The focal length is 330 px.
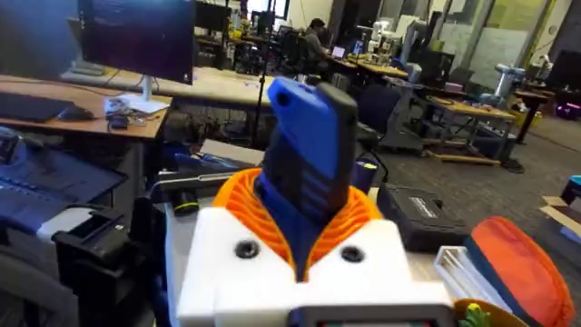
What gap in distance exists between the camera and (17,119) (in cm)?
120.7

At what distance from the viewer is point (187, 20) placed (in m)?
1.398

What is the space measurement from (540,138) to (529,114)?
105.5cm

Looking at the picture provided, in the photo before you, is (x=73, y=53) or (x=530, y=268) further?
(x=73, y=53)

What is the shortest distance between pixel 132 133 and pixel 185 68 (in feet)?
1.255

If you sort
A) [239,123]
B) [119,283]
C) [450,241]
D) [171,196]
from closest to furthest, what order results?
[171,196] → [119,283] → [450,241] → [239,123]

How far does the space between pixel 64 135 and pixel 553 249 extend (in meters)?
3.724

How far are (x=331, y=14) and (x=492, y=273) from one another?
17.494ft

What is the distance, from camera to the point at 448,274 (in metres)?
0.710

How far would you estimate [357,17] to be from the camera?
538.0 centimetres

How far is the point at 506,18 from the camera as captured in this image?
5161 mm

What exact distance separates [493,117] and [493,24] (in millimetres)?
1992

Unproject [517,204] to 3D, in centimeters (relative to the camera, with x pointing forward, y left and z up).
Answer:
(377.0, -253.5, -52.3)

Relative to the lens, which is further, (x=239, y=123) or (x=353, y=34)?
(x=353, y=34)

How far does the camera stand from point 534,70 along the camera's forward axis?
5.546 meters

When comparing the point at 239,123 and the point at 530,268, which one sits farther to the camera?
the point at 239,123

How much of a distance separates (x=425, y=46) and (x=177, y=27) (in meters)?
4.350

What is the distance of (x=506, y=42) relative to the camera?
5224mm

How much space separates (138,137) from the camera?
129.7 cm

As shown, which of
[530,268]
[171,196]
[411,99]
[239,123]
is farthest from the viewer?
[411,99]

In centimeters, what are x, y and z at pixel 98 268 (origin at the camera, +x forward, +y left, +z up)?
(30.2, 17.8, -10.0)

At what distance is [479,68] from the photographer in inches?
215.37

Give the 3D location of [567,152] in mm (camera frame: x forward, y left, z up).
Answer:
(5995, -4933, 121)
